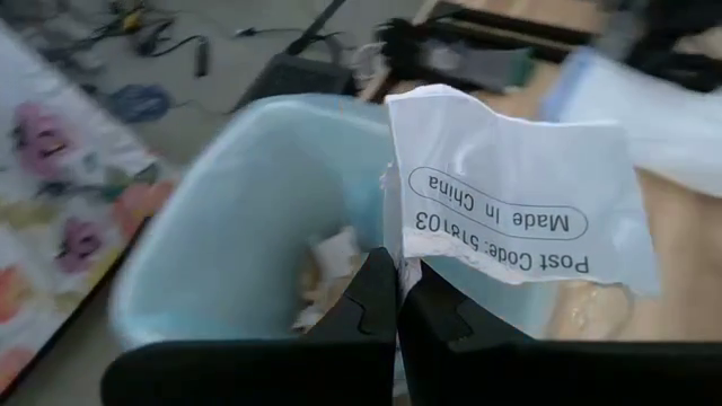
The white printed scrap width in cm? No need to be exact. Digits only.
Answer: 6
the depth at the white printed scrap in cm? No need to be exact. Digits only.
Answer: 9
distance from camera to the light-blue bag in cm? No need to be exact. Digits only.
Answer: 27
